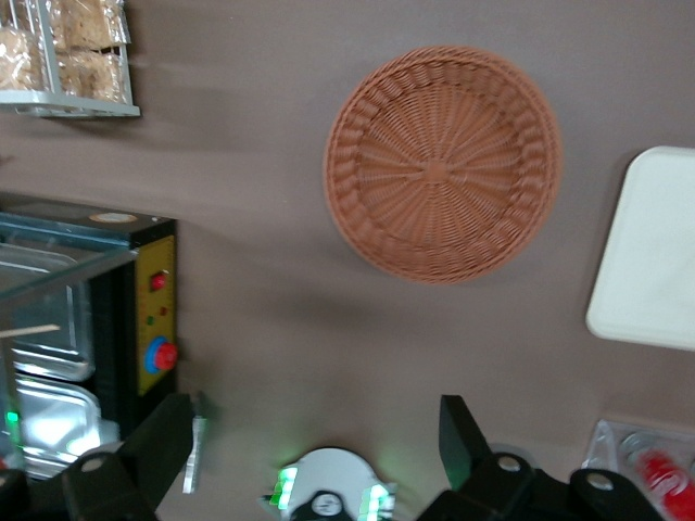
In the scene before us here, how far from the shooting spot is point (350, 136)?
1.815ft

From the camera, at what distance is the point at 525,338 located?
631 mm

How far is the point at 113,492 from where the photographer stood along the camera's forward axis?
9.2cm

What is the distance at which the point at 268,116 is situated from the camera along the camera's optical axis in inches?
23.47

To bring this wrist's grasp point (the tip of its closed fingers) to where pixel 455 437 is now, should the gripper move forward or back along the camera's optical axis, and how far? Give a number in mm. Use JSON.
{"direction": "back", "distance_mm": 39}

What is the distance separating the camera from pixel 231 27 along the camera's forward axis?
1.872 feet

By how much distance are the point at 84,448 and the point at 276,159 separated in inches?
21.01

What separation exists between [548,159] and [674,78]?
186mm

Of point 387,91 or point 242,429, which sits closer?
point 387,91

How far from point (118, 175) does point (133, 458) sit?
64.8cm

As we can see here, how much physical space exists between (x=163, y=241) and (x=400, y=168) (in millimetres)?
362

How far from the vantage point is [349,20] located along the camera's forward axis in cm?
54.8

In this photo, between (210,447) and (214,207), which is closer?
(214,207)

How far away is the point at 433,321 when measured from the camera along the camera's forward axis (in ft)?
2.116

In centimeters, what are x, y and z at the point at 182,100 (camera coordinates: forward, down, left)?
(60.6, -24.0, 24.2)

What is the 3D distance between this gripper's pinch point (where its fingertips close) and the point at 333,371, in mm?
543

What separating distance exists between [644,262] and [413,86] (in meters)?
0.397

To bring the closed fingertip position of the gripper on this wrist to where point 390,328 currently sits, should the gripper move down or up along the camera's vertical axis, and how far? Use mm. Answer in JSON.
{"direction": "down", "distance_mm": 45}

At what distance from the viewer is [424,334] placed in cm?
65.3

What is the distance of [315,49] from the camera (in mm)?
563

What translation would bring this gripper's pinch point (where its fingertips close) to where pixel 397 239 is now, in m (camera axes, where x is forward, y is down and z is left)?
(0.438, -0.091, -0.080)

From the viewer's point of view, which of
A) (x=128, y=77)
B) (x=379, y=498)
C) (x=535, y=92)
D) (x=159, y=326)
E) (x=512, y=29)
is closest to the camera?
(x=535, y=92)

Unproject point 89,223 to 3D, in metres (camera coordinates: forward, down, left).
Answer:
(0.572, -0.059, 0.356)

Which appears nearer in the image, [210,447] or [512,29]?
[512,29]

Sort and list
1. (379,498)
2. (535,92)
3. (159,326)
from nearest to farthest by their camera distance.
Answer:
(535,92) → (159,326) → (379,498)

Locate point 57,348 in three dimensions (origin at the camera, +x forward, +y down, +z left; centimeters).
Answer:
(61.6, 12.2, 43.2)

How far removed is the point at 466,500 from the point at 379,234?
519mm
